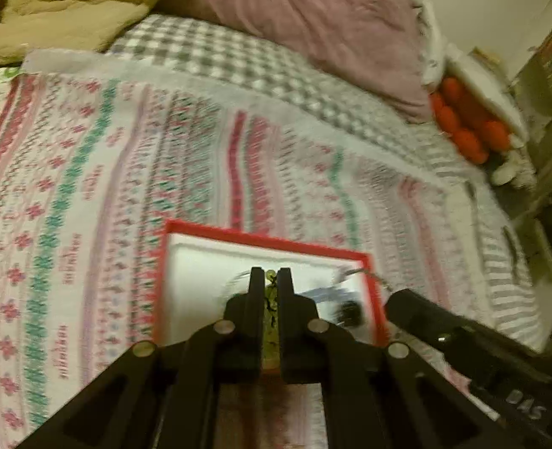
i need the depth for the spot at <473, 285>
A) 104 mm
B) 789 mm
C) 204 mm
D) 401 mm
D) 401 mm
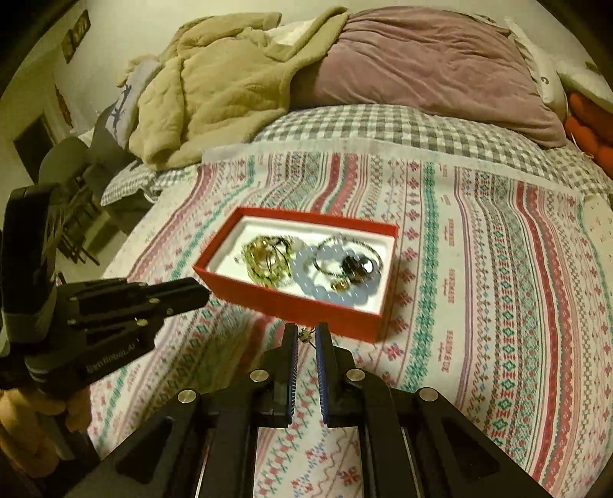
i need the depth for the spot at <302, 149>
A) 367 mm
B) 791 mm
A) 367 mm
